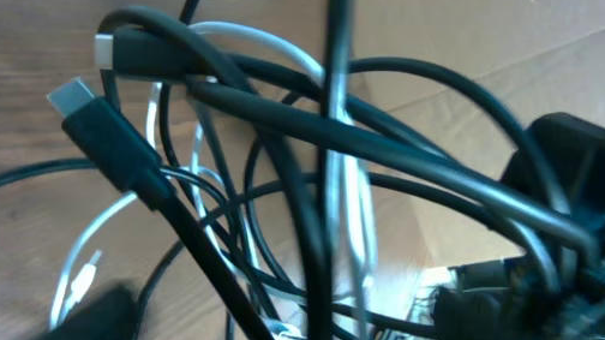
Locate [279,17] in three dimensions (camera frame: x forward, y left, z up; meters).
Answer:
(0.684, 0.042, 0.270)

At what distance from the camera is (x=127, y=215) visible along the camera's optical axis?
34.2 cm

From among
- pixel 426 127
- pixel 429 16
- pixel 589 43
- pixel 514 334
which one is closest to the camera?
pixel 514 334

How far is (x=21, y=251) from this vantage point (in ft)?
0.873

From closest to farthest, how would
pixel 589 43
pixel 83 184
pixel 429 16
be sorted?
pixel 83 184, pixel 589 43, pixel 429 16

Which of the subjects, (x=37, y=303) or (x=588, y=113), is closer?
(x=37, y=303)

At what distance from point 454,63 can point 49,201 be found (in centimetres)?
80.6

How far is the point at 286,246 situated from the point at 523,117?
60.0 centimetres

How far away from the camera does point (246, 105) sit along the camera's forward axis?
77mm

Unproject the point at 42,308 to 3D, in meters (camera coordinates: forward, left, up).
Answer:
(0.268, 0.185, -0.099)

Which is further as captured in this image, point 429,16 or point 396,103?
point 396,103

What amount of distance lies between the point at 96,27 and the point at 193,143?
14.8cm

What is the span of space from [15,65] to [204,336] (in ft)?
0.953

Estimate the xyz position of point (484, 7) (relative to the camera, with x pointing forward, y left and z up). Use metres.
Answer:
(0.796, -0.367, 0.328)

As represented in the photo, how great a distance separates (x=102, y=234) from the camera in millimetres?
319

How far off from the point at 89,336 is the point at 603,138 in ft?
0.567

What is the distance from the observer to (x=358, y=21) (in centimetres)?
92.3

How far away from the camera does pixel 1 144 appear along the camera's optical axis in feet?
0.896

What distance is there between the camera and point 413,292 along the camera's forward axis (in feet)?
2.736

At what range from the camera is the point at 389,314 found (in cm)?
71.5

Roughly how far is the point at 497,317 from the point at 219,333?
0.364m

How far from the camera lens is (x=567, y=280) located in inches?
4.17

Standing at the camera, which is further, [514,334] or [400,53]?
[400,53]
